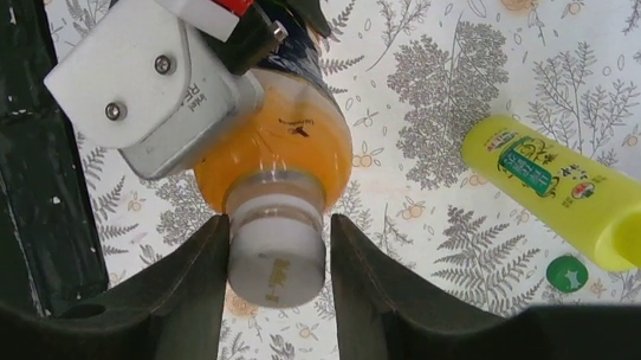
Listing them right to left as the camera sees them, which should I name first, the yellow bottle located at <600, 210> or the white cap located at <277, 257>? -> the yellow bottle
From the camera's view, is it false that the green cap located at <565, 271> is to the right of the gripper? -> no
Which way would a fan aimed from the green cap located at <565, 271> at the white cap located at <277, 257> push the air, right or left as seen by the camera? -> left
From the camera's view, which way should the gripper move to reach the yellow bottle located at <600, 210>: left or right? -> right
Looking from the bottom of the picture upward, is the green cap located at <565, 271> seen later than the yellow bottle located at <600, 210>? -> no
